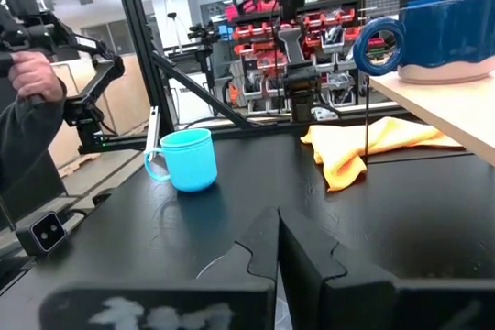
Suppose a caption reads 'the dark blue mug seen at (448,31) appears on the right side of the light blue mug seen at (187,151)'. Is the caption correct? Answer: yes
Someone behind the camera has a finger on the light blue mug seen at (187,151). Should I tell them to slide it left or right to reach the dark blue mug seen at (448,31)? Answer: right
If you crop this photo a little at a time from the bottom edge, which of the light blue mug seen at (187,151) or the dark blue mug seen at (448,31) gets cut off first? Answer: the light blue mug
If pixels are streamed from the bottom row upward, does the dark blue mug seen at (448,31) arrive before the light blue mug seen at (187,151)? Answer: no
